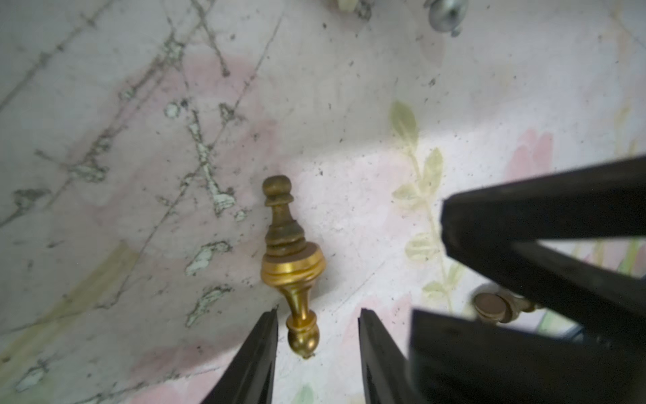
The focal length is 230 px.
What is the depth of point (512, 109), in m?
0.133
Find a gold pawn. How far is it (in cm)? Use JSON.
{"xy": [292, 260], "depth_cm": 8.3}
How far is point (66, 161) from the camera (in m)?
0.068
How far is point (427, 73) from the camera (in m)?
0.107
